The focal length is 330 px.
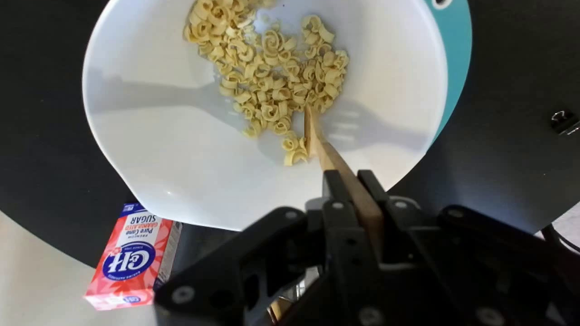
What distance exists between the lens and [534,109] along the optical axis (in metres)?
0.47

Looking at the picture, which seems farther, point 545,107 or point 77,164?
point 77,164

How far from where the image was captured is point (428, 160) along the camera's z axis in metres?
0.53

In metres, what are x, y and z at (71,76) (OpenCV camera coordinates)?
(-0.271, -0.108, 0.409)

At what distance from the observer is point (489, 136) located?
50.1cm

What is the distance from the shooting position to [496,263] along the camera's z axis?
0.11 meters

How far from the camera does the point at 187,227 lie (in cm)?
63.1

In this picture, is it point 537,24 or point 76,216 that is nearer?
point 537,24

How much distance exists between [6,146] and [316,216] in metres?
0.55

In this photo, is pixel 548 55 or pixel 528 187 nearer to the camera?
pixel 548 55

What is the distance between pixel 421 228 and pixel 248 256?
0.181 ft

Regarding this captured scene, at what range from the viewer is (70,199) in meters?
0.56

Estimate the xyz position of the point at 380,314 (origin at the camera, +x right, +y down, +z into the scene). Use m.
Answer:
(0.019, 0.032, 0.070)

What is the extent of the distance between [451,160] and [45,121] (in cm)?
59.8

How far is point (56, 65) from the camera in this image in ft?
1.31

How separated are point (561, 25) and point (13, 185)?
80.0 cm

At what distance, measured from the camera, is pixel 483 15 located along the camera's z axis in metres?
0.38

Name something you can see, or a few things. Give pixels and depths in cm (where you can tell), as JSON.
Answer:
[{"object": "bowl", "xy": [154, 154]}, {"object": "spoon", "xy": [335, 159]}, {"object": "black binder clip", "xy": [564, 122], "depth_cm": 48.5}]
